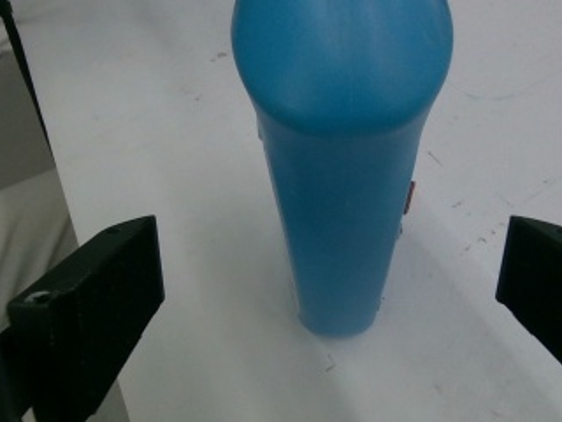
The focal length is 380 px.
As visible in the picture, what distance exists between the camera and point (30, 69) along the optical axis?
0.374 metres

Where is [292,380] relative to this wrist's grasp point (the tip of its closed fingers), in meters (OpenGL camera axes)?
(-0.007, -0.081, -0.084)

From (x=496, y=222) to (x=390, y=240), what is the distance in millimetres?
143

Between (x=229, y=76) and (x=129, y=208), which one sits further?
(x=229, y=76)

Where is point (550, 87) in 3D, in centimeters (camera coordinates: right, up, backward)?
(21.2, 9.7, -29.0)

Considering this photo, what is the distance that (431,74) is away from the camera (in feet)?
0.254

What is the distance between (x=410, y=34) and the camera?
75 millimetres

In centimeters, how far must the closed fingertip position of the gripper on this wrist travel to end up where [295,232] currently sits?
1.2

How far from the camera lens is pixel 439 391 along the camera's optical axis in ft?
0.608

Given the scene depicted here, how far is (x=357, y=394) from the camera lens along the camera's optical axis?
189mm

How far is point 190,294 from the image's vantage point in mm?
228

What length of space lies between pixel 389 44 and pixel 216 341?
0.181 metres

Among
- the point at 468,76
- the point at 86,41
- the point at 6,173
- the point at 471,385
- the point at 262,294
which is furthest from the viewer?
the point at 6,173

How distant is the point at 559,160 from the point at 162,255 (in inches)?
10.72

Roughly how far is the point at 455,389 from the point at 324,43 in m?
0.182

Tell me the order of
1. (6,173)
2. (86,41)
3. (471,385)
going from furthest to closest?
(6,173) > (86,41) > (471,385)

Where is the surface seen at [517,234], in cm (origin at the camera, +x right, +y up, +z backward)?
(5.7, -0.6, -9.0)

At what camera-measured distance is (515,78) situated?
0.982ft

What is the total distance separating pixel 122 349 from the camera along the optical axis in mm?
80

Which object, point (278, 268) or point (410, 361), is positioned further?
point (278, 268)

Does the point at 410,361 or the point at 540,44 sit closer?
the point at 410,361

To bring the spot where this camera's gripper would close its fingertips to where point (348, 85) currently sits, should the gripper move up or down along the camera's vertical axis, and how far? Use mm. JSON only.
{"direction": "up", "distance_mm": 31}

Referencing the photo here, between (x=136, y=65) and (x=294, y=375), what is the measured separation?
307 mm

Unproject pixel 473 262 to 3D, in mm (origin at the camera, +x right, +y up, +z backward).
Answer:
(113, -30, -219)

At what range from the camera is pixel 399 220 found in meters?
0.123

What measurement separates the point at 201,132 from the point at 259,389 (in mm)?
193

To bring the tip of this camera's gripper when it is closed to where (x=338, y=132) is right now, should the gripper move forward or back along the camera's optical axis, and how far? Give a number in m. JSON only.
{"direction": "back", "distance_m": 0.033}
